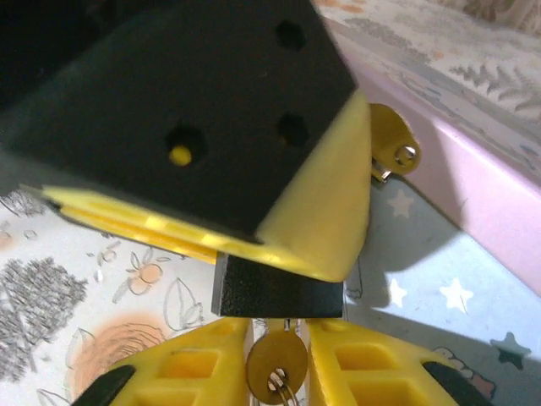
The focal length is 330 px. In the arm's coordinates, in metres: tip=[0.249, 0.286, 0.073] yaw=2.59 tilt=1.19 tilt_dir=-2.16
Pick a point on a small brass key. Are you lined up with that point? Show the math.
Small brass key: at (273, 364)
Spot straight below the gripper: (277, 328)
Gap right in the picture: about -0.002 m
Gap up in the picture: about -0.013 m
Picture right, in the arm's axes = (cos(yaw), sin(yaw)) = (cos(2.59), sin(2.59)) = (-0.852, 0.524)
Picture up, in the arm's axes = (-sin(yaw), cos(yaw)) = (-0.524, -0.852)
Move = gap right * picture right + gap up * picture up = -0.002 * (-0.852, 0.524) + (-0.013) * (-0.524, -0.852) = (0.009, 0.010) m
Target = tip + move = (0.249, 0.286) + (0.009, 0.010) = (0.258, 0.296) m
Distance to move = sqrt(0.009^2 + 0.010^2) = 0.013 m
Lined up (within 0.02 m)? 0.013 < 0.02, so yes
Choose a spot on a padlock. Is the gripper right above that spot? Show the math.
Padlock: at (279, 292)
Spot straight below the gripper: (277, 328)
Gap right in the picture: about -0.002 m
Gap up in the picture: about -0.003 m
Picture right, in the arm's axes = (cos(yaw), sin(yaw)) = (cos(2.59), sin(2.59)) = (-0.852, 0.524)
Picture up, in the arm's axes = (-sin(yaw), cos(yaw)) = (-0.524, -0.852)
Move = gap right * picture right + gap up * picture up = -0.002 * (-0.852, 0.524) + (-0.003) * (-0.524, -0.852) = (0.003, 0.002) m
Target = tip + move = (0.249, 0.286) + (0.003, 0.002) = (0.252, 0.288) m
Distance to move = sqrt(0.003^2 + 0.002^2) = 0.004 m
Lined up (within 0.02 m)? 0.004 < 0.02, so yes
